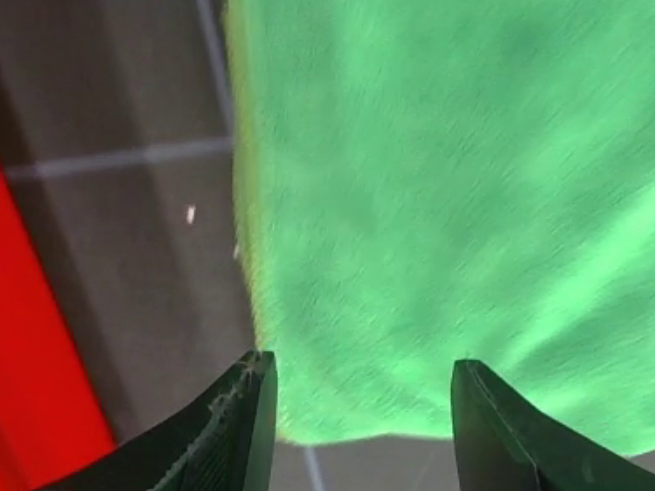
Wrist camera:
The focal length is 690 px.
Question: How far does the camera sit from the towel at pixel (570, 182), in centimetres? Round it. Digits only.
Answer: 19

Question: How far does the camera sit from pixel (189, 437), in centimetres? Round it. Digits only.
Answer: 10

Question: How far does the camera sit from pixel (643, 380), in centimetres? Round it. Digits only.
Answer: 21

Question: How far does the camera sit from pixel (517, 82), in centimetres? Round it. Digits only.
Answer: 18

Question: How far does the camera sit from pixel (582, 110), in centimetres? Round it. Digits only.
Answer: 18

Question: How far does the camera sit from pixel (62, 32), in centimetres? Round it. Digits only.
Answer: 20

